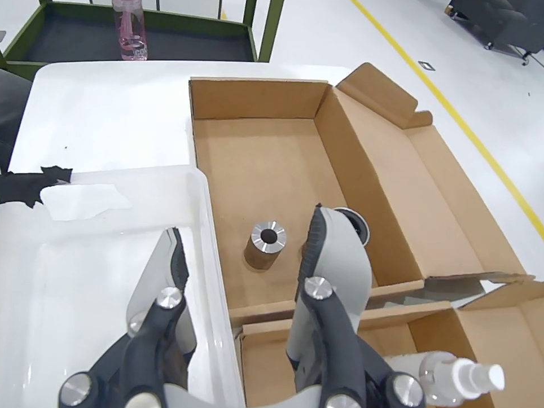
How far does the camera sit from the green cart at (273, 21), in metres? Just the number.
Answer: 0.579
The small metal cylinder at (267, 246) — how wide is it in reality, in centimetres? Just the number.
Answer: 3.6
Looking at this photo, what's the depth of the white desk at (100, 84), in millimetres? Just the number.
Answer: 432
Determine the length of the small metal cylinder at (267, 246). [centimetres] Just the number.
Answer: 6.0
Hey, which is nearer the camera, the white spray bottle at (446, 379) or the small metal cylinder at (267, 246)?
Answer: white spray bottle
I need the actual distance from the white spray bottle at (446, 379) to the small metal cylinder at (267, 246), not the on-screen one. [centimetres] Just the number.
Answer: 18.0
